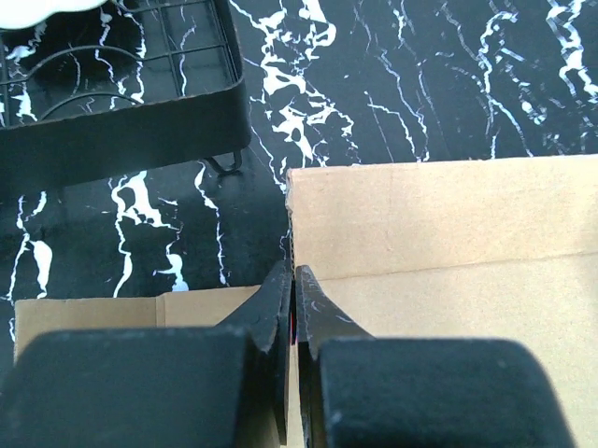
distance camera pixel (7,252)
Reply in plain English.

Along the camera's viewing axis, pixel (7,252) is 7.5 inches out.

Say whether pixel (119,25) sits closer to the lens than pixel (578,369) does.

No

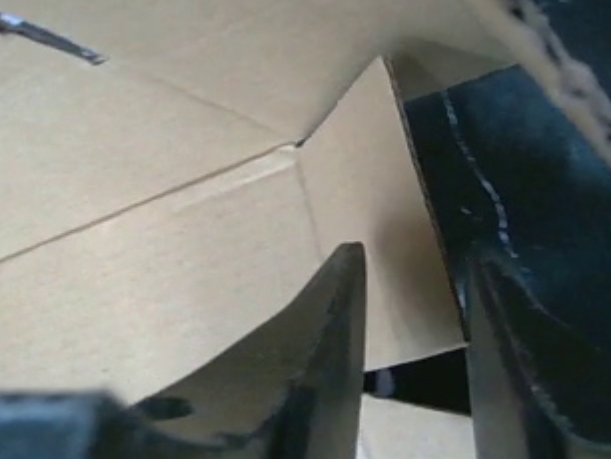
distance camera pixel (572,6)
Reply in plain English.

Along the camera's viewing axis, pixel (572,6) is 6.7 inches out.

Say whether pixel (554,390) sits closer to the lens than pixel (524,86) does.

Yes

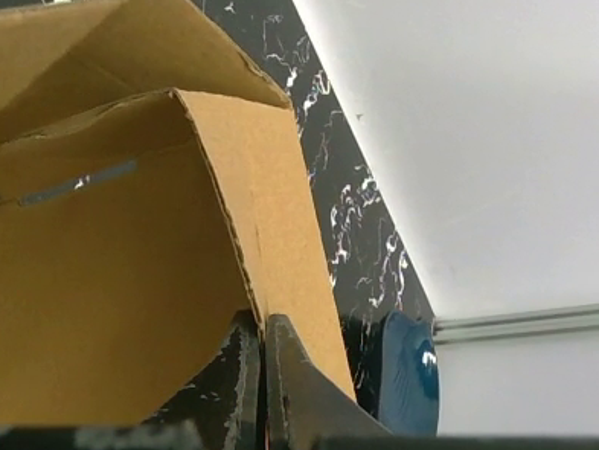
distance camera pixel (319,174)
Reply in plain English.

Along the camera's viewing axis, pixel (319,174) is 23.9 inches out.

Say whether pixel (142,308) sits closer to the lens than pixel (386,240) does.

Yes

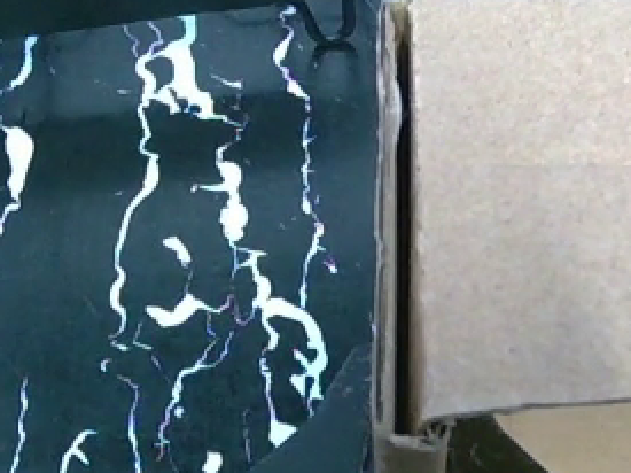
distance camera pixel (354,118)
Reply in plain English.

Along the camera's viewing axis, pixel (354,118) is 11.8 inches out.

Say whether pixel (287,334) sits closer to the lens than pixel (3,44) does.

Yes

